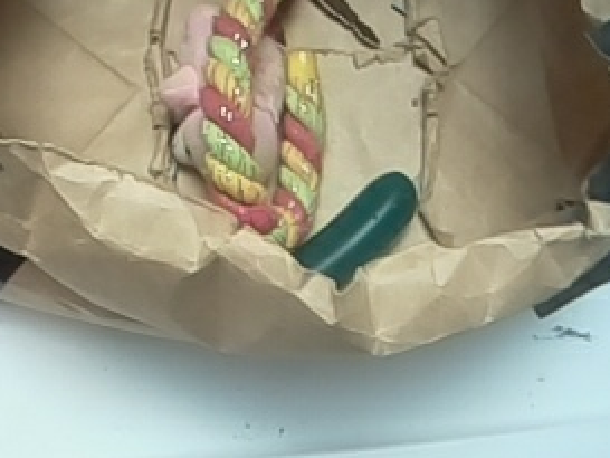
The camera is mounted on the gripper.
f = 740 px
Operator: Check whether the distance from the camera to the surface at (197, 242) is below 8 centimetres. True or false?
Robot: False.
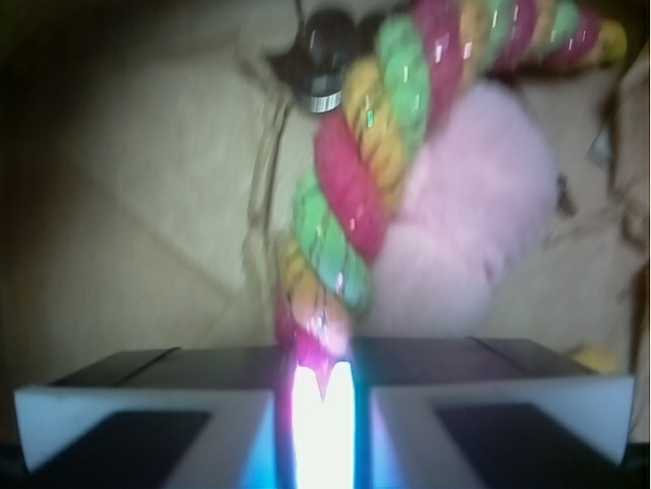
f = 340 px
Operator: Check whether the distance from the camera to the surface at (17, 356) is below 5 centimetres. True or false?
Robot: False.
